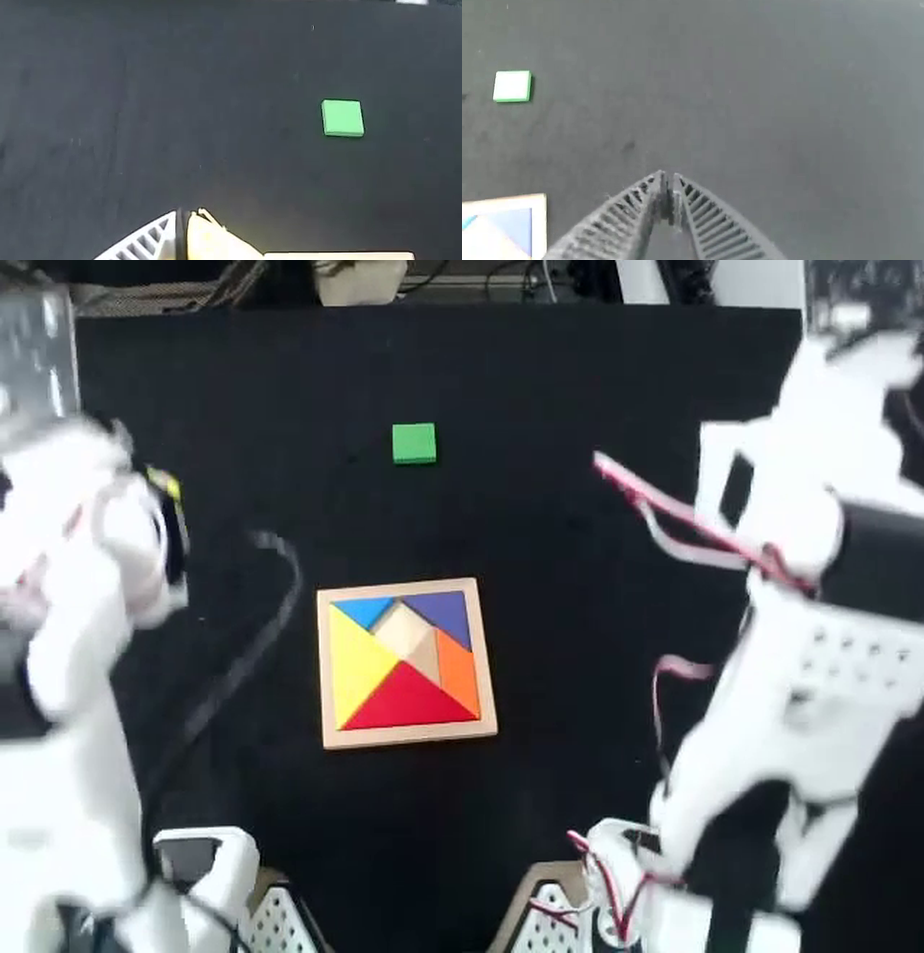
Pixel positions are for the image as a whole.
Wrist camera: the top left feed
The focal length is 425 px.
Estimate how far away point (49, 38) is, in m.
0.448
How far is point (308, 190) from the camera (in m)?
0.385
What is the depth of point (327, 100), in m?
0.426
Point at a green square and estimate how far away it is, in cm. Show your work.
Location: (343, 116)
Endpoints: (322, 118), (362, 118)
Size in pixels = 362 − 322 = 40 px
Real size ≈ 3.8 cm
Depth = focal length × real size ÷ size in pixels = 425 × 3.8 ÷ 40 = 40.4 cm
